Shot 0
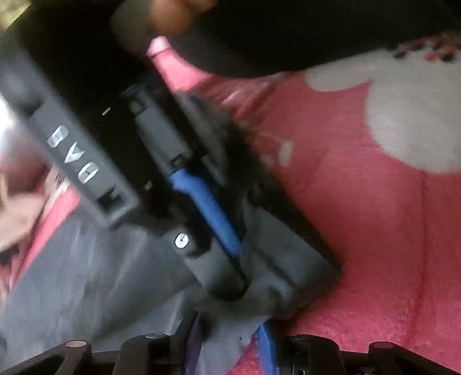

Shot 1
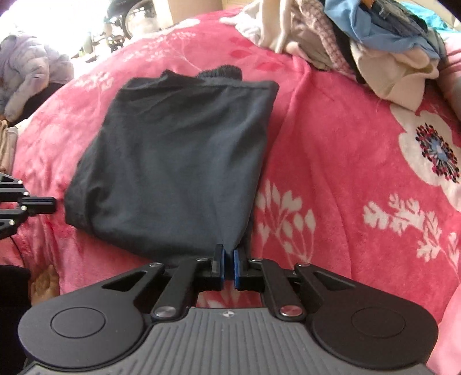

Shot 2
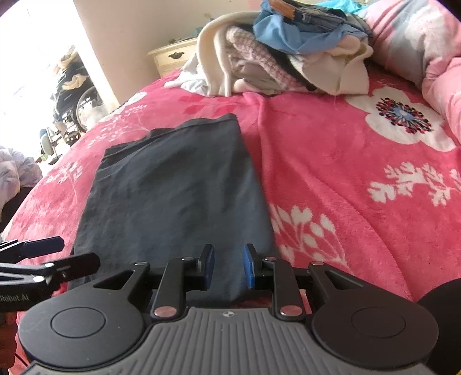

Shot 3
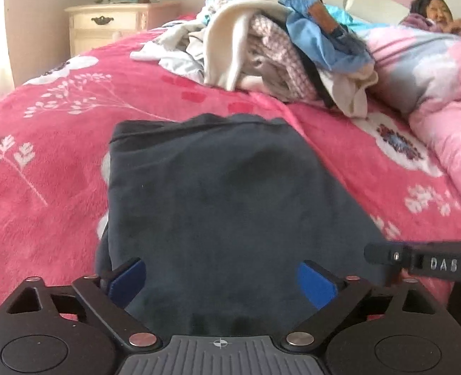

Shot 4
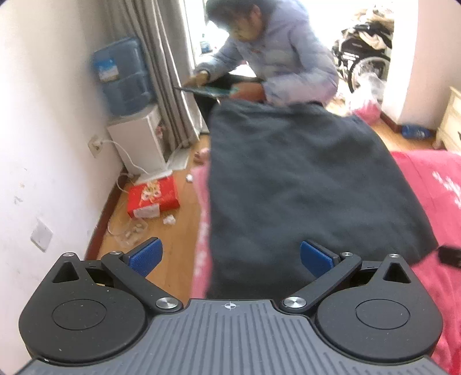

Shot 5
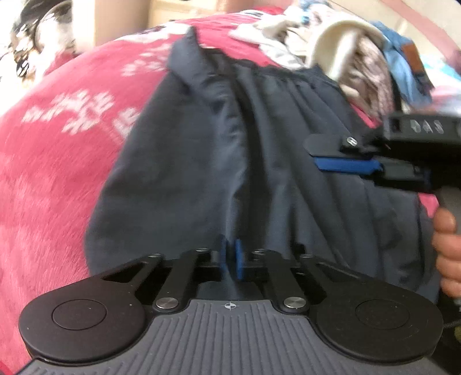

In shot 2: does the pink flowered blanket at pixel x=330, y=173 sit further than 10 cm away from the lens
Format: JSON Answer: {"estimate": true}
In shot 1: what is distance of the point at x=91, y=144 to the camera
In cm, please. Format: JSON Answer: {"estimate_cm": 25.8}
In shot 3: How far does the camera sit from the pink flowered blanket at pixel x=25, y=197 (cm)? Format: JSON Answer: {"estimate_cm": 22.5}
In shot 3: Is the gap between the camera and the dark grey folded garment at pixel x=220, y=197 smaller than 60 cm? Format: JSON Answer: {"estimate": true}
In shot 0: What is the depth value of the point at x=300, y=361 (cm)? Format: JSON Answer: {"estimate_cm": 8.9}
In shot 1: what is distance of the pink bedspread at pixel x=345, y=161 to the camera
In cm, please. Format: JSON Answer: {"estimate_cm": 22.8}
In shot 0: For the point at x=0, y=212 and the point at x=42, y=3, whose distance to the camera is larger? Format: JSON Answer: {"estimate": "point at x=0, y=212"}
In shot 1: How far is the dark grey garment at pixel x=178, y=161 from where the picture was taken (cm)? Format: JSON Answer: {"estimate_cm": 21.1}
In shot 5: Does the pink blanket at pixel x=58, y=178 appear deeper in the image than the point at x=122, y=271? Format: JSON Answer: {"estimate": true}
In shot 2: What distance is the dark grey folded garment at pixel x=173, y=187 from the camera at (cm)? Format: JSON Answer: {"estimate_cm": 24.4}
